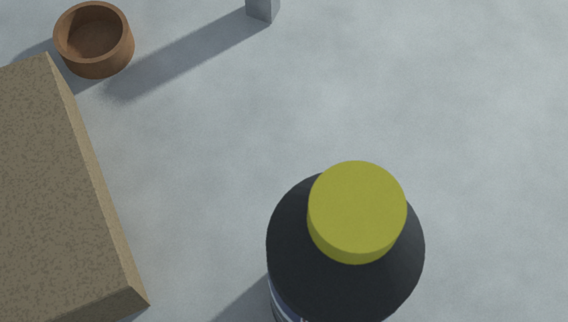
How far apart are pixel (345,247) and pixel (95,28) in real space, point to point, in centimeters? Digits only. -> 25
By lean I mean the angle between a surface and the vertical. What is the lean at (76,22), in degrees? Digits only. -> 0
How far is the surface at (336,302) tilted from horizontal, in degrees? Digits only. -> 59
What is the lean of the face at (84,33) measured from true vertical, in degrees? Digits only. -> 90
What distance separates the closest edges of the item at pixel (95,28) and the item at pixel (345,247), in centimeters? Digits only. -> 15
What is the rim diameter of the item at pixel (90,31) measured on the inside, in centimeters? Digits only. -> 4
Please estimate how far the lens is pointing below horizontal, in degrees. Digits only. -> 66
